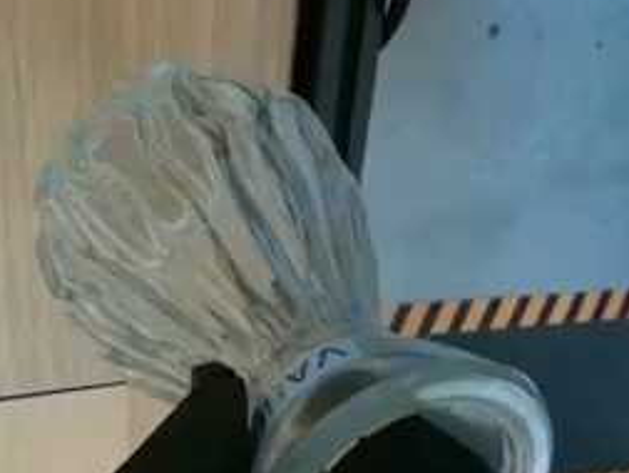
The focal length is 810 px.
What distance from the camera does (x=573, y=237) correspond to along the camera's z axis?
1458 mm

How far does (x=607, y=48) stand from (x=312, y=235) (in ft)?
4.242

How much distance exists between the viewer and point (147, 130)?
120 mm

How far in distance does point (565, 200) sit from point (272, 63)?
1.288 m

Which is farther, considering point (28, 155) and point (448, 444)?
point (28, 155)

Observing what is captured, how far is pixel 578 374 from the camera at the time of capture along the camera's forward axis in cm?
161.6

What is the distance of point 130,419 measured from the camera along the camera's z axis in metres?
0.274

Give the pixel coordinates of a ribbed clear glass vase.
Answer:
[205,237]

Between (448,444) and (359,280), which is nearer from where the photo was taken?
(448,444)

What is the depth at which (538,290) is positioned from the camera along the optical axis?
4.852ft

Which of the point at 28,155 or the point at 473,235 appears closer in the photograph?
the point at 28,155

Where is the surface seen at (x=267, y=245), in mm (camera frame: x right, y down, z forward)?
(-7, 1, 116)

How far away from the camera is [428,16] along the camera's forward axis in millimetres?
1146

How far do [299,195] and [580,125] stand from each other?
1.309 meters

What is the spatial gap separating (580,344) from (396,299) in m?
0.440

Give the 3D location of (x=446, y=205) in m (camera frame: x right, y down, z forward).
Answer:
(0.200, -0.048, 1.306)

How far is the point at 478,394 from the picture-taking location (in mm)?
100

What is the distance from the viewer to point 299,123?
12.3 cm
